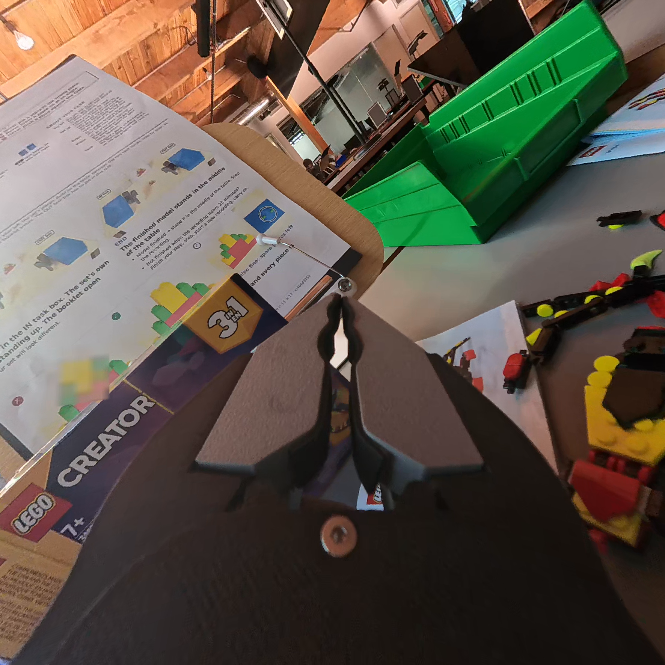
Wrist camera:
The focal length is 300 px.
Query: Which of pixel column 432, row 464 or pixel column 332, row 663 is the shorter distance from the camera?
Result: Pixel column 332, row 663.
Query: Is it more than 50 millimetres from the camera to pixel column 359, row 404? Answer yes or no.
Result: Yes.
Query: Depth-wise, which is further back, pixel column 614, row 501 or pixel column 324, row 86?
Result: Pixel column 324, row 86.
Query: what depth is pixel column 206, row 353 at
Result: 165 millimetres.
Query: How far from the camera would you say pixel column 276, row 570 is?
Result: 47 millimetres.
